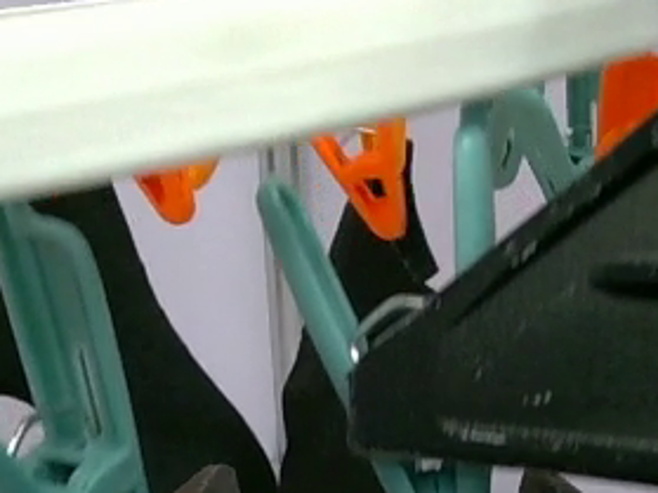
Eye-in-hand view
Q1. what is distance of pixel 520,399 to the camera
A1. 107 millimetres

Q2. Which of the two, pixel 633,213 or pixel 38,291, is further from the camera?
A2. pixel 38,291

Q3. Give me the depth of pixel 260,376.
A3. 889 millimetres

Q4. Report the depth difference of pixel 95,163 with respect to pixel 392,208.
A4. -198 millimetres

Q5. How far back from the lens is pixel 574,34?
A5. 130 millimetres

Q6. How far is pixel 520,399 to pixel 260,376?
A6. 794 millimetres

